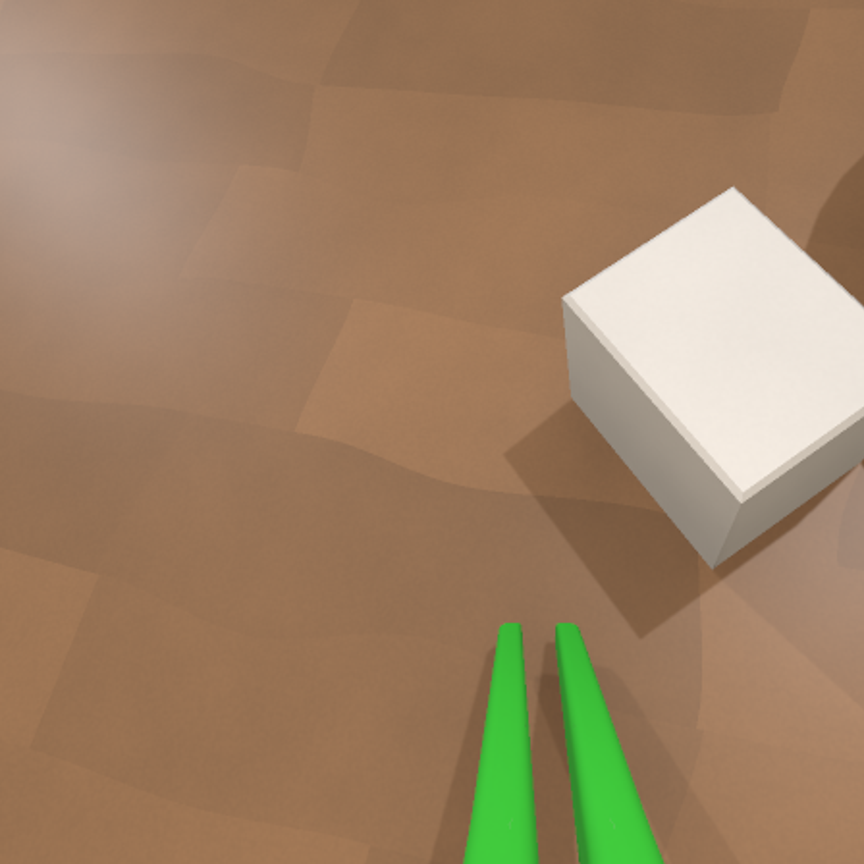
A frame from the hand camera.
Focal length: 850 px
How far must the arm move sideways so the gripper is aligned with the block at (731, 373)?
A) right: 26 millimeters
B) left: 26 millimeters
A) right: 26 millimeters
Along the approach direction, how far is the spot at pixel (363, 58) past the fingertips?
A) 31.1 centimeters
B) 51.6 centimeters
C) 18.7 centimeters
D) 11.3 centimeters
D) 11.3 centimeters
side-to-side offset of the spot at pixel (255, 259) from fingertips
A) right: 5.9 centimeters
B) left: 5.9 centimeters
B) left: 5.9 centimeters
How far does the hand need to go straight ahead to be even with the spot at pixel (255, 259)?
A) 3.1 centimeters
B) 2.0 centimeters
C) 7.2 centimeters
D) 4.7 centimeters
C) 7.2 centimeters
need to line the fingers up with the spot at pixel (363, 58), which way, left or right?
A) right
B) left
B) left
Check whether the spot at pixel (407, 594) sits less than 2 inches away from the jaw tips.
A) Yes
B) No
A) Yes
